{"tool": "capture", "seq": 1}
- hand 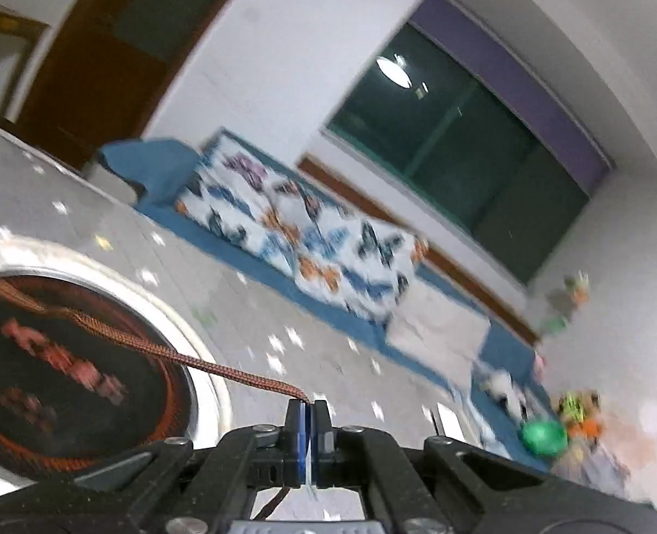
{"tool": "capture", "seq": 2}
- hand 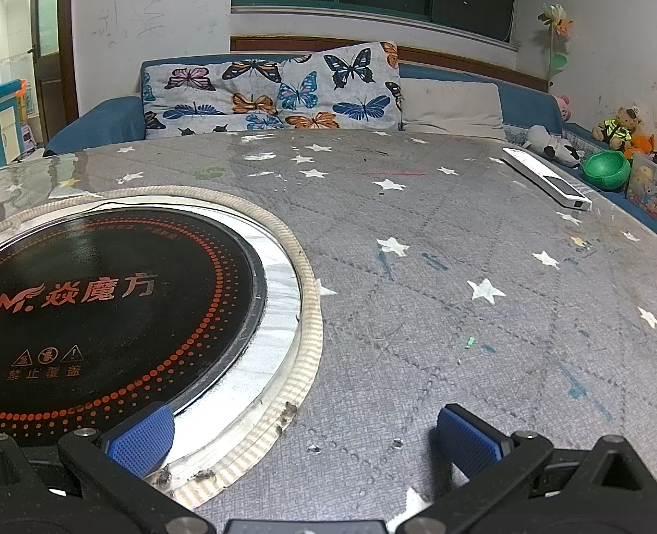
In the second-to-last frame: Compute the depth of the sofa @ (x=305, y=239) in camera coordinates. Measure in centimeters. About 189 cm.
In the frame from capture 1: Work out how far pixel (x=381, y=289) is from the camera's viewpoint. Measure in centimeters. About 198 cm.
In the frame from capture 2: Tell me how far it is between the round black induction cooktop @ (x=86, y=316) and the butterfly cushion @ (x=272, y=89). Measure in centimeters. About 166 cm.
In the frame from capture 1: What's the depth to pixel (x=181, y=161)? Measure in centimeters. About 156 cm.
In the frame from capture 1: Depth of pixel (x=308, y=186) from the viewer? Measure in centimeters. About 192 cm.
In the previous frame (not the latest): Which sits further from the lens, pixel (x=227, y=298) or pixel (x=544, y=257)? Pixel (x=544, y=257).
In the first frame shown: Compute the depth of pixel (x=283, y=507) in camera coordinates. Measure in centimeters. About 27 cm.
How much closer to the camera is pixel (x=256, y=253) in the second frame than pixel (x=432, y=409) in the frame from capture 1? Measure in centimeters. 36 cm.
